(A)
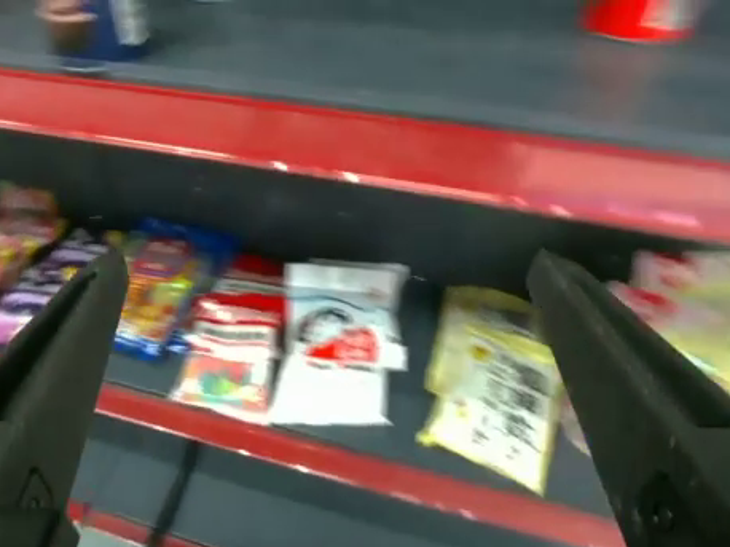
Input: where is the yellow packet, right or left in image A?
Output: right
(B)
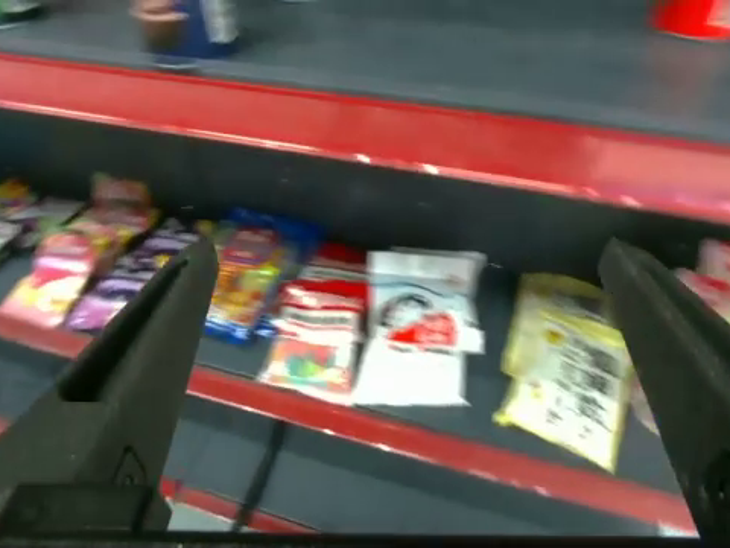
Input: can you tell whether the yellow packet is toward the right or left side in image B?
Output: right
